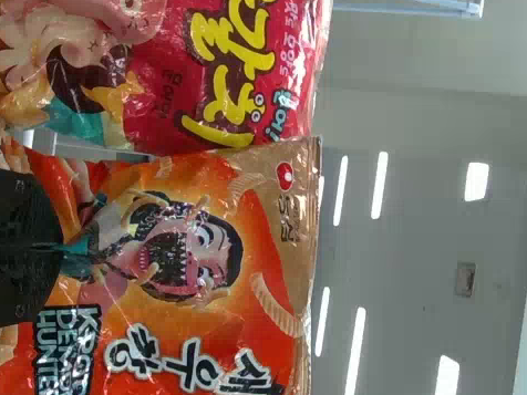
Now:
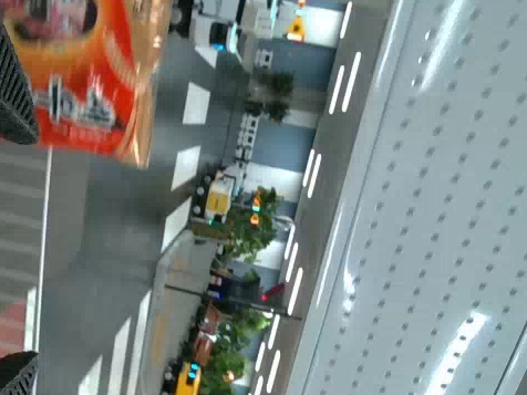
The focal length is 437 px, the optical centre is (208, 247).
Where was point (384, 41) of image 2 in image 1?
out of view
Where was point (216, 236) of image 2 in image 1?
hidden
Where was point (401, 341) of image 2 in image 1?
out of view
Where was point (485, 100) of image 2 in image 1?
out of view
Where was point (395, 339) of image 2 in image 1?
out of view
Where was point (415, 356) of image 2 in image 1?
out of view
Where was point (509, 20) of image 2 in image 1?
out of view
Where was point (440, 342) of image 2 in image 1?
out of view
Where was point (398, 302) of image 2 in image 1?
out of view
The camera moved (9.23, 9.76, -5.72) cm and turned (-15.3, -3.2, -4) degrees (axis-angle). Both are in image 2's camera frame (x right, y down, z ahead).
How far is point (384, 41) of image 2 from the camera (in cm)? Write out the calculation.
Same point in image 1: out of view, so can't triangulate
Depth by eye ≈ 31.4 cm
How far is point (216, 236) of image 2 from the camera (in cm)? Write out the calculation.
Same point in image 1: hidden, so can't triangulate
Depth by eye ≈ 833.5 cm
